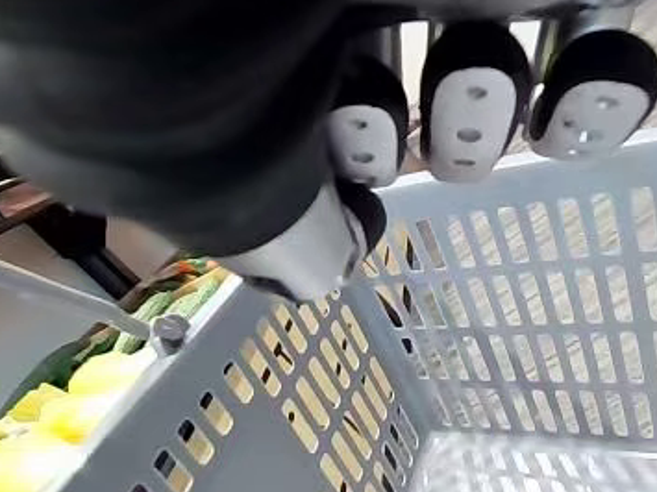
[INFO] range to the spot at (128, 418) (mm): 230
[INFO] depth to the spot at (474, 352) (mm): 345
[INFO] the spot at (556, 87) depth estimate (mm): 88
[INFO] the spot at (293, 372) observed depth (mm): 291
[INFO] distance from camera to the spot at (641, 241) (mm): 252
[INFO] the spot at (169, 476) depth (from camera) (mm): 233
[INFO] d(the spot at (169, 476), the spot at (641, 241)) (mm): 227
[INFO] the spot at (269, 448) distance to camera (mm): 278
